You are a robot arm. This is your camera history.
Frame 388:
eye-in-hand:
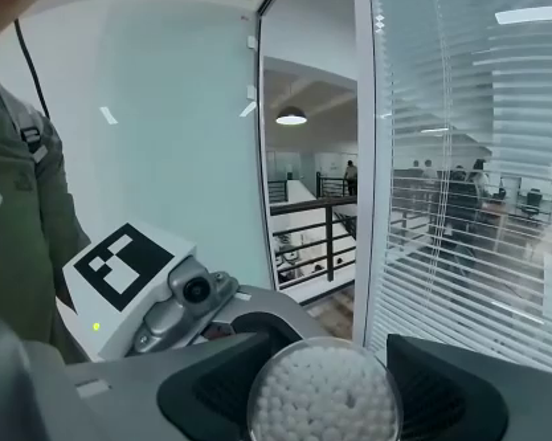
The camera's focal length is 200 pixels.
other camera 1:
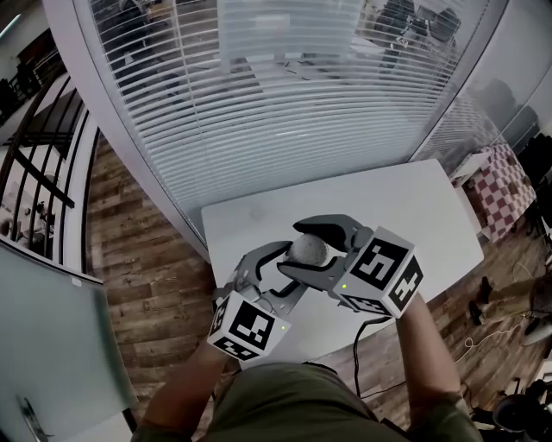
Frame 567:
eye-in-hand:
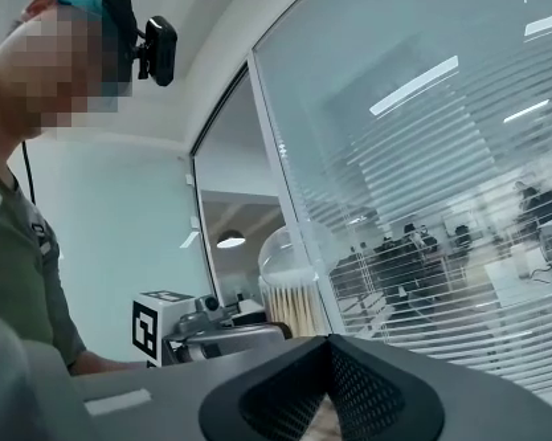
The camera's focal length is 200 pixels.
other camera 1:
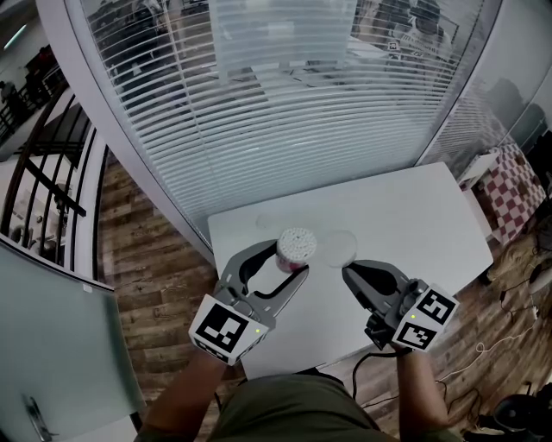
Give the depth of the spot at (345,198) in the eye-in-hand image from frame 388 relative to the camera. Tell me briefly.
Approximately 2.018 m.
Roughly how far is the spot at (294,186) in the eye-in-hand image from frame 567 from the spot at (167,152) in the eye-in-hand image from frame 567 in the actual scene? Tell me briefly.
Around 1.283 m.
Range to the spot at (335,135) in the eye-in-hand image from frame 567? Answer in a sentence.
The camera is 0.542 m from the spot at (335,135) in the eye-in-hand image from frame 567.
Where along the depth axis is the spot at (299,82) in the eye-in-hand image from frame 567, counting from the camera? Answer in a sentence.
I'd say 0.658 m.
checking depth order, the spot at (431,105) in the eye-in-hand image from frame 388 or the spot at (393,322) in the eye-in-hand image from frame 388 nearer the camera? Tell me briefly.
the spot at (431,105) in the eye-in-hand image from frame 388
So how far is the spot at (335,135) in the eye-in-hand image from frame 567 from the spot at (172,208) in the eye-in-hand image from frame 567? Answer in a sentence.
It comes to 1.222 m.
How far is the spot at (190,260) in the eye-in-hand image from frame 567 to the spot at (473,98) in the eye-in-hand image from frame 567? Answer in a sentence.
I'd say 1.526 m.
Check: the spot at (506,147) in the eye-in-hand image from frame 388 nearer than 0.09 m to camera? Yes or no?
no
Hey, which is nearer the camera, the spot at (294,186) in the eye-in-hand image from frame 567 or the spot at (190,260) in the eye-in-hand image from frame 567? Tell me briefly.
The spot at (294,186) in the eye-in-hand image from frame 567.
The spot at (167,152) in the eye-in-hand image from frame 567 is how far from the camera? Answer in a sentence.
I'd say 1.489 m.
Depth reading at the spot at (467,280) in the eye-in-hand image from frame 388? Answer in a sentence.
It's 0.246 m away.
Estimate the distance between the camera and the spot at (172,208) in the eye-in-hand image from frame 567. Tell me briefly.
Around 1.379 m.
